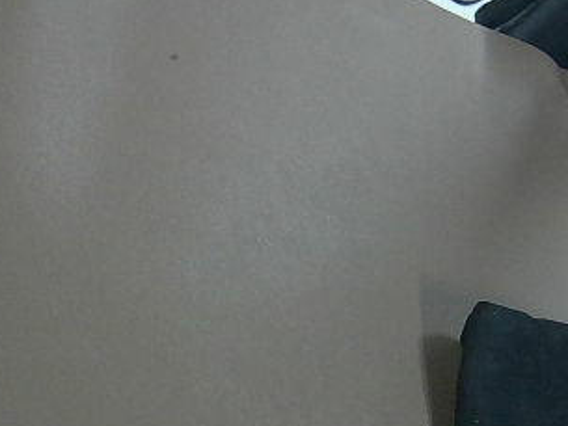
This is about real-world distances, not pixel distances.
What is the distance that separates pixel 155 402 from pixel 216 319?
4.5 centimetres

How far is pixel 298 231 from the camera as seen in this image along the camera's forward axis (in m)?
0.391

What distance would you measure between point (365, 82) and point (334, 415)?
0.183 m

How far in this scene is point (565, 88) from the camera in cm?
53.8

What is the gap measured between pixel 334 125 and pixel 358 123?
0.016 metres

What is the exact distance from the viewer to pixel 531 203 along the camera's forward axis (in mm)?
479

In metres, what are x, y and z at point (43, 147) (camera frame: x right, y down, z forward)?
(-0.095, -0.025, 0.347)

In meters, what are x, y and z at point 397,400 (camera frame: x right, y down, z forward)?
(0.050, 0.083, 0.375)

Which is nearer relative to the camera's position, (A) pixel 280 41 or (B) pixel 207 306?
(B) pixel 207 306

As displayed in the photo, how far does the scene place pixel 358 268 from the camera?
1.307ft

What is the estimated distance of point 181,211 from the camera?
1.199ft

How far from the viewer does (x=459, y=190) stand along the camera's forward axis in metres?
0.455

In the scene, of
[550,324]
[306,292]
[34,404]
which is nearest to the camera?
[34,404]

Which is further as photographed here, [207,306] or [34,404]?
[207,306]

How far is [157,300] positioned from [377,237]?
12.1cm

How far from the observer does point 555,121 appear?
0.522 meters

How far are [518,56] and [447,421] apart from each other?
24.8cm

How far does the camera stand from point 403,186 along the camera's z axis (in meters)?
0.435

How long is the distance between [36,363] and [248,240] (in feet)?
0.356

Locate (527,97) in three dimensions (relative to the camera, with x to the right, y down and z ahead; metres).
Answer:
(0.144, -0.068, 0.519)

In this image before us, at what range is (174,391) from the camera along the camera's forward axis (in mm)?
326

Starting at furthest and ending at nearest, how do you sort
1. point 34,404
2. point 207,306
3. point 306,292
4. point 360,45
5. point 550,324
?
point 360,45 > point 550,324 > point 306,292 > point 207,306 > point 34,404
